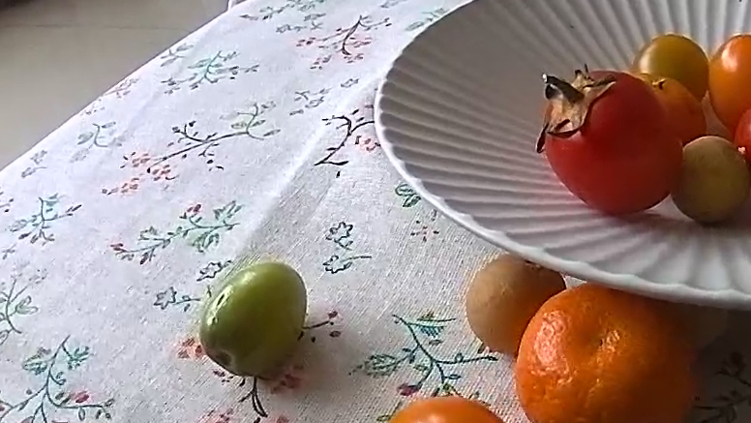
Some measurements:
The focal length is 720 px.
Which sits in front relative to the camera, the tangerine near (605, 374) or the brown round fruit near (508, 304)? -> the tangerine
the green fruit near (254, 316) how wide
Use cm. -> ~2.7 cm
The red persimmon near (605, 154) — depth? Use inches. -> ~6.8 in
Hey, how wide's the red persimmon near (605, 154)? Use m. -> ~0.036 m
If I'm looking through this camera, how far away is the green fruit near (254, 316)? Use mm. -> ~188 mm
